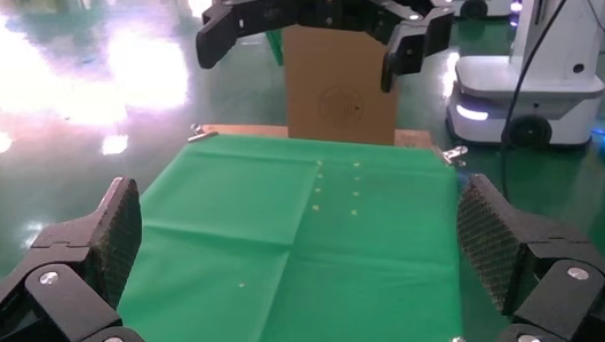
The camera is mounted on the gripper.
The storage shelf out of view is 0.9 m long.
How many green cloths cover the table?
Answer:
There is one green cloth.
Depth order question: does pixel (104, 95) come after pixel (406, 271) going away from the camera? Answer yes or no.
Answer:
yes
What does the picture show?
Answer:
A robot's grippers are around a table covered with a green cloth, with a cardboard box behind it and a white wheeled machine on a shiny floor.
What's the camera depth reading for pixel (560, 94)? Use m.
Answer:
approx. 2.04 metres
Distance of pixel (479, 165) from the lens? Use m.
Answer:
approx. 2.16 metres
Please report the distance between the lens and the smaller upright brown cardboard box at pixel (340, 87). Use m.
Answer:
approx. 1.67 metres
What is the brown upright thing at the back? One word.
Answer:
Box
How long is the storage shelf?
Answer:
The storage shelf is 0.9 m long.
